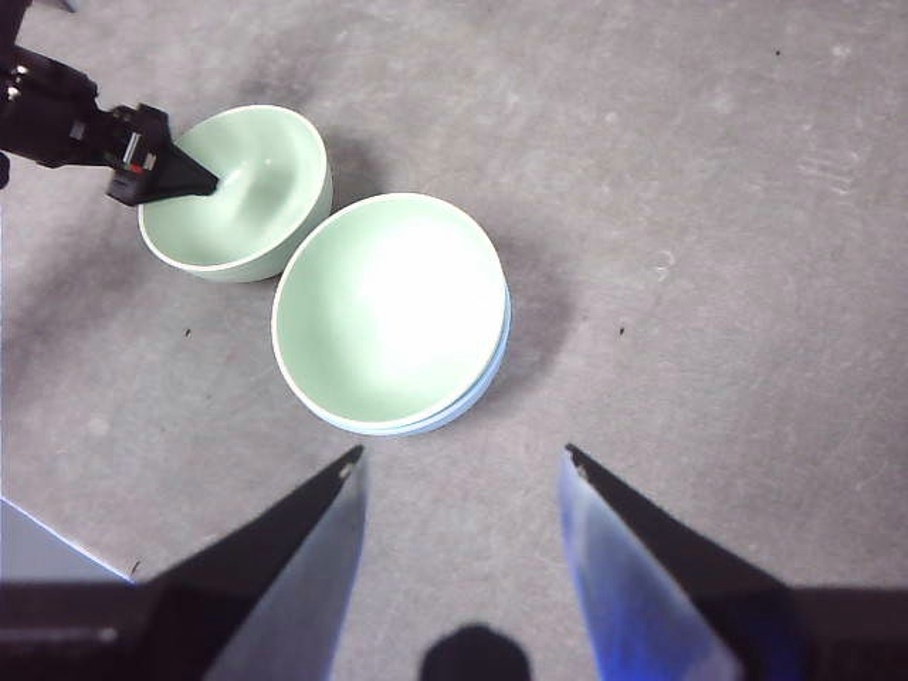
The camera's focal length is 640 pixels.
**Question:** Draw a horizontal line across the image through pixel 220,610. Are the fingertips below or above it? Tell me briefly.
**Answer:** The fingertips appear above pixel 220,610 in the image.

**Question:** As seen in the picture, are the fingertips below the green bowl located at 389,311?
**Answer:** Yes.

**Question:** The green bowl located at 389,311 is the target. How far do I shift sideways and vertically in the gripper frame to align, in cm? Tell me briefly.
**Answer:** It's 4.8 cm to the left and 5.9 cm down.

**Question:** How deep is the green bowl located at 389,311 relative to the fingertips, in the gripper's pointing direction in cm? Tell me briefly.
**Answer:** Approx. 27.1 cm.

